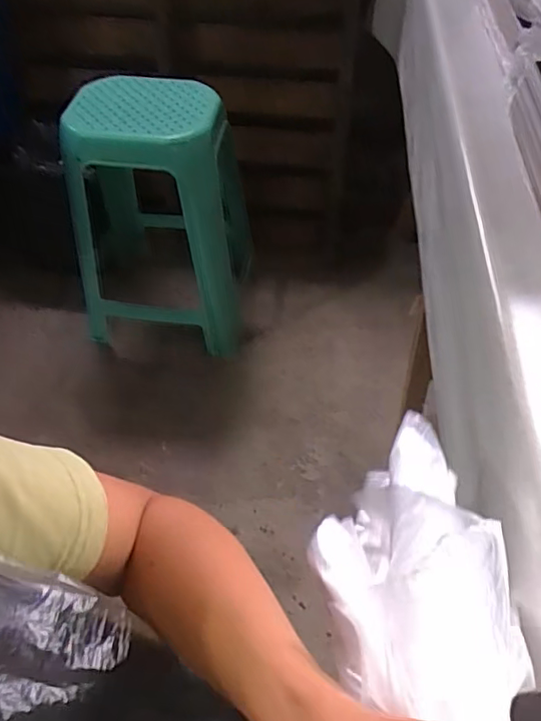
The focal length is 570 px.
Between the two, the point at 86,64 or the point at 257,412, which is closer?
the point at 257,412

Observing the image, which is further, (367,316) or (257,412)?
(367,316)

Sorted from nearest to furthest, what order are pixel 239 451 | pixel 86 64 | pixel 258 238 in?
pixel 239 451 < pixel 86 64 < pixel 258 238

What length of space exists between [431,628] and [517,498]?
215 millimetres

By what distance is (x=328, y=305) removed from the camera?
1.54 metres

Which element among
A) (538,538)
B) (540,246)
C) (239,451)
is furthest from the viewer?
(239,451)

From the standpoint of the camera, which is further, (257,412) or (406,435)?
(257,412)

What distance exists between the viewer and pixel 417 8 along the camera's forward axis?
3.528 feet

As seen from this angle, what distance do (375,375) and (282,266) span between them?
513mm

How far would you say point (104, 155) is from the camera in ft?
3.62

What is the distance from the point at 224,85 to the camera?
154.9 cm

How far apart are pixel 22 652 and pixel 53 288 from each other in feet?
4.94

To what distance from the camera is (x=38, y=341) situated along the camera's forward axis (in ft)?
4.89

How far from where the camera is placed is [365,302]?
159.0cm

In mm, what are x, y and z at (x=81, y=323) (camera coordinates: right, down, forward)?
(-497, -96, 1501)

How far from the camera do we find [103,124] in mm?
1108

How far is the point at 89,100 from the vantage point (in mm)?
1155

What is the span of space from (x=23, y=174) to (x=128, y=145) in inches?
19.46

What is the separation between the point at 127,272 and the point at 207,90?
0.59 m

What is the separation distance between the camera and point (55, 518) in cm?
28.7

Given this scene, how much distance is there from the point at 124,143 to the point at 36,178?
1.501ft

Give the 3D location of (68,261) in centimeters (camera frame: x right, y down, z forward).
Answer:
(-55.9, -27.3, 157.7)

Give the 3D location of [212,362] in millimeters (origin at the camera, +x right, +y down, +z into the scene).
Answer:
(-145, 4, 1435)
